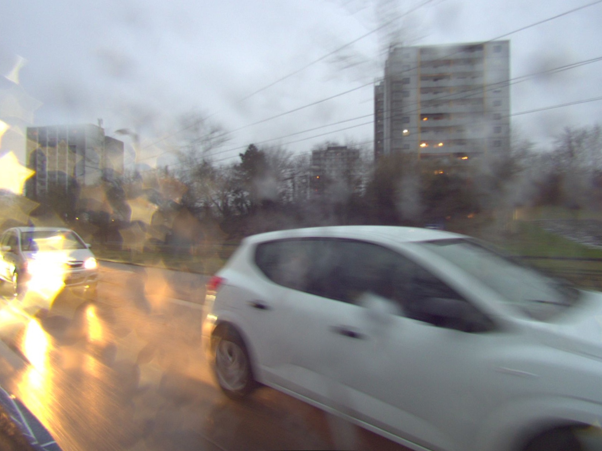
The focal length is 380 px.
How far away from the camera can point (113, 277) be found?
41.1 ft

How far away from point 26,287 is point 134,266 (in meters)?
7.25

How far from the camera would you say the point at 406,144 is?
8832 mm

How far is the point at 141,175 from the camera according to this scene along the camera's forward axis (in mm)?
44864

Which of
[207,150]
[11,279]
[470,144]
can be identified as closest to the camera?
[11,279]

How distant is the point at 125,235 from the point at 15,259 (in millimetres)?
72193

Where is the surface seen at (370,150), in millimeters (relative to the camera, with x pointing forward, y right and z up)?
(23435, 4395, 4560)

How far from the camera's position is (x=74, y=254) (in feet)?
33.0

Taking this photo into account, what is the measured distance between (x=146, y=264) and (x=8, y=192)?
93.0 feet

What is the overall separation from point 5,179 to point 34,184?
2173 millimetres

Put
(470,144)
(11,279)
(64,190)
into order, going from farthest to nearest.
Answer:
(470,144), (64,190), (11,279)

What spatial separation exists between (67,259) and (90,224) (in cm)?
8085

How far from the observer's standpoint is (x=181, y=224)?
70123 millimetres

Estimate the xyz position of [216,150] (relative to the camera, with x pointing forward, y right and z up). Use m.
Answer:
(14.50, -3.19, 2.79)

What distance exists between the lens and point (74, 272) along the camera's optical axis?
991 cm

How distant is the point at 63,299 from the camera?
9626 millimetres

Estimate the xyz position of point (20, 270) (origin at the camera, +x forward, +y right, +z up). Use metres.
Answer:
(9.27, -6.69, -1.06)

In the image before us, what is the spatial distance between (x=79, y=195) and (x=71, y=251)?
55.1 meters

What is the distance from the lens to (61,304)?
9683 millimetres

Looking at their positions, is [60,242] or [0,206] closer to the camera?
[60,242]

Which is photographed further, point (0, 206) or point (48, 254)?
point (0, 206)

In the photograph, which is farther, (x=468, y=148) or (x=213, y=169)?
(x=468, y=148)

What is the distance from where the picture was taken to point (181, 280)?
38.1ft
